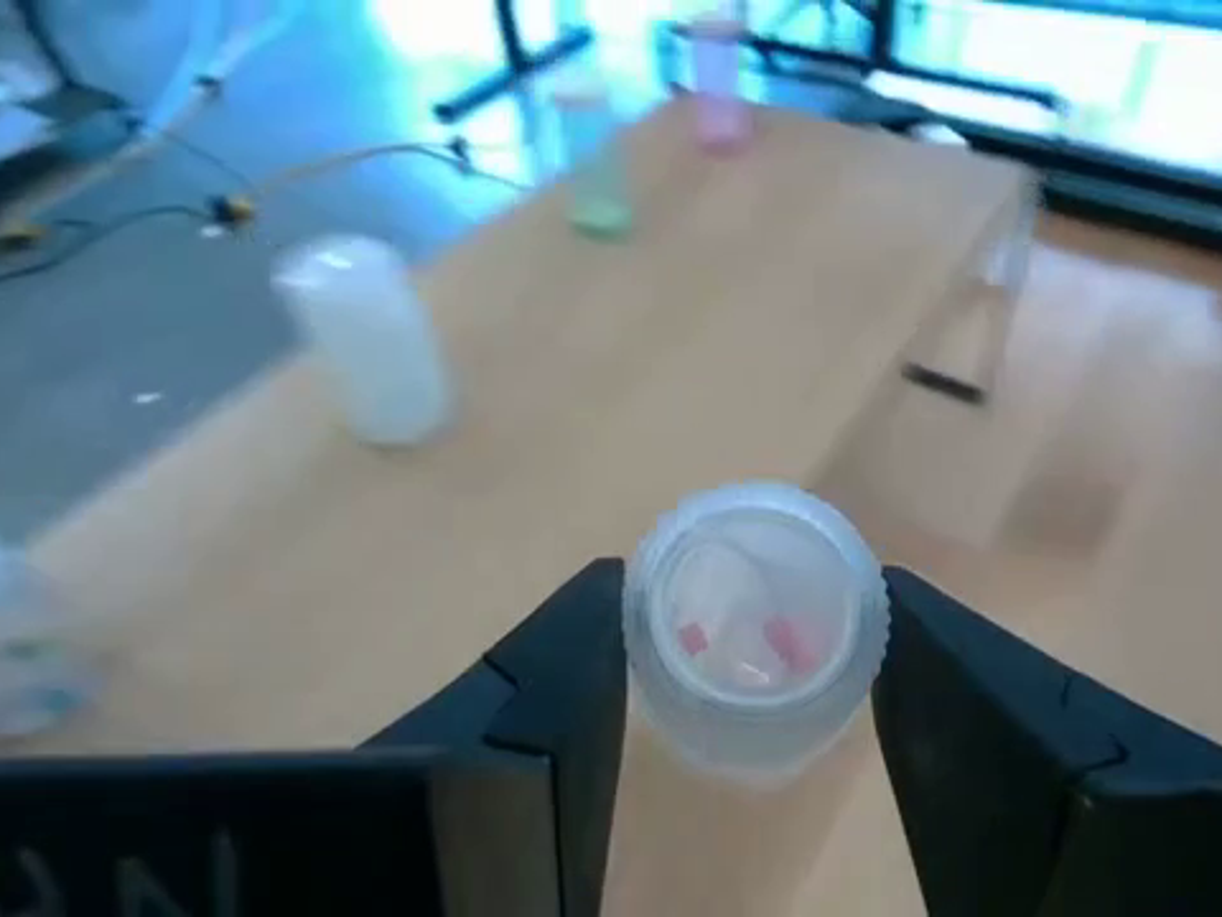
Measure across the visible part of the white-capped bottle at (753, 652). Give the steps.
True size ~ 3.6 cm
Edges: (743, 775), (767, 486)
Apparent size = sqrt((767 - 743)**2 + (775 - 486)**2) = 290 px
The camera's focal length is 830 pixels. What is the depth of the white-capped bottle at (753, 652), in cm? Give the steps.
Distance = focal length * true size / apparent size = 830 * 3.6 / 290 = 10.3 cm
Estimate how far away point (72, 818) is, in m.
0.04
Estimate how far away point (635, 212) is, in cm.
35.8
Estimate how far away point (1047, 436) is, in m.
0.45
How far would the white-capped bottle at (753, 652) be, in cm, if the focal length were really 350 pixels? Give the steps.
Distance = focal length * true size / apparent size = 350 * 3.6 / 290 = 4.3 cm
